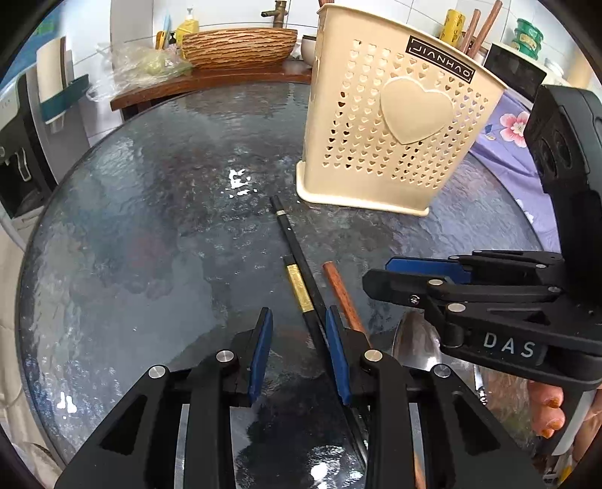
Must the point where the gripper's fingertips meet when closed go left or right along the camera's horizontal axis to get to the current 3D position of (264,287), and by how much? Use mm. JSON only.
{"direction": "left", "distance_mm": 23}

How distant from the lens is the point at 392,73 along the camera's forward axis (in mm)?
98

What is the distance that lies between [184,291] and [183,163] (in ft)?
0.492

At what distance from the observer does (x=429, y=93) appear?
10.3 cm

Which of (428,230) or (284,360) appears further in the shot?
(428,230)

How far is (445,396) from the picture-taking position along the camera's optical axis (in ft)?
0.165

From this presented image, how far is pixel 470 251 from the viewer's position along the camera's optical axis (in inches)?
7.65

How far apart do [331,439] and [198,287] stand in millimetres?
123

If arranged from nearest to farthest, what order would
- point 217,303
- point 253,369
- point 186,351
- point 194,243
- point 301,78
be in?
point 253,369 → point 186,351 → point 217,303 → point 194,243 → point 301,78

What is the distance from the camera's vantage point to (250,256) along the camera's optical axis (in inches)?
6.14

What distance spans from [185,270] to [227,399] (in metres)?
0.104

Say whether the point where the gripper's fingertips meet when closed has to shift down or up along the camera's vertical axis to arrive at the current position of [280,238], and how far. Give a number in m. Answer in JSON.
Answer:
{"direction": "up", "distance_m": 0.046}

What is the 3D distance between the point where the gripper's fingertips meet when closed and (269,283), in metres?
0.030

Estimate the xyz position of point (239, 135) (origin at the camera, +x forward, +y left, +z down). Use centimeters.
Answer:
(25.1, 7.6, -14.5)

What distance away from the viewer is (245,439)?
0.090m

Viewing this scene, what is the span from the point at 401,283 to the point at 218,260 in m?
0.115

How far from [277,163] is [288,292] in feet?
0.460

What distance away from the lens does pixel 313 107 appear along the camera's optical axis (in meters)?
0.128

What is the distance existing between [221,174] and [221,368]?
18.2 cm

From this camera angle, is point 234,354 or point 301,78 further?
point 301,78

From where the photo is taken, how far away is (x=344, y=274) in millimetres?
158

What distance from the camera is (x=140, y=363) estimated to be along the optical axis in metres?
0.102

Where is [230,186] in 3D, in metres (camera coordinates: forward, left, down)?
(0.194, 0.062, -0.059)

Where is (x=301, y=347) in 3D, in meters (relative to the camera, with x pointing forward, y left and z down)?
(0.126, 0.000, 0.054)

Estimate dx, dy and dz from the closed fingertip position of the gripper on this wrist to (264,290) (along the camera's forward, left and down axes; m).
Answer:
(0.013, 0.023, -0.011)

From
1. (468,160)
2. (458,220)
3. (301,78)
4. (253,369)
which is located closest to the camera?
(253,369)

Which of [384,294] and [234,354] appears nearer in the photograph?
[234,354]
